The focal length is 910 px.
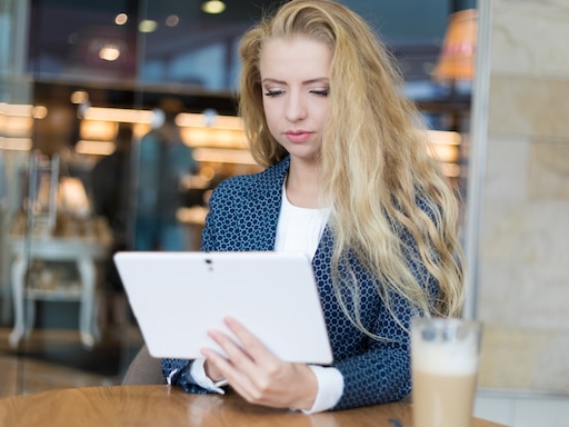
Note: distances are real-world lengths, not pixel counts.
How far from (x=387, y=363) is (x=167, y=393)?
337 millimetres

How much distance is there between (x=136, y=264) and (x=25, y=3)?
545 cm

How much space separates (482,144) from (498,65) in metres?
0.32

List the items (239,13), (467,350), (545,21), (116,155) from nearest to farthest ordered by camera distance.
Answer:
(467,350) < (545,21) < (239,13) < (116,155)

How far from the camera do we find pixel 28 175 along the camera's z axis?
5682mm

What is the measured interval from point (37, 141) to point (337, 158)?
235 inches

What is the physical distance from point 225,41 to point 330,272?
4.35 meters

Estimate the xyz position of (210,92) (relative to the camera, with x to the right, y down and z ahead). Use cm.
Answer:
(-52, -86, 643)

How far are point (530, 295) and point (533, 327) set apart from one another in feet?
0.43

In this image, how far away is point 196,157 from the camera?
6.70m

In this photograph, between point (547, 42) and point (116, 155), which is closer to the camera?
point (547, 42)

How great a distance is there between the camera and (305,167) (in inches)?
63.4

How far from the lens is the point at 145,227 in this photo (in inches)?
250

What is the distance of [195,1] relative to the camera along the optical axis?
5.42m

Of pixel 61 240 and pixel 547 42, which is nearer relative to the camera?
pixel 547 42

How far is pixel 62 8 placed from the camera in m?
6.36

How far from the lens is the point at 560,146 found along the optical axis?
11.9 ft

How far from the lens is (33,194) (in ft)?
18.5

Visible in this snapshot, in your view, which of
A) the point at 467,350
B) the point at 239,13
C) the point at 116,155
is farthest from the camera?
the point at 116,155

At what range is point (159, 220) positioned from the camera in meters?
6.38

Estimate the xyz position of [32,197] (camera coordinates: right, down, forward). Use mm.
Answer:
(-1546, -99, 5550)

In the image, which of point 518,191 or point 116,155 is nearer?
point 518,191

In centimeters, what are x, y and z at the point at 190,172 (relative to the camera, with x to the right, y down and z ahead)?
(-69, -30, 663)
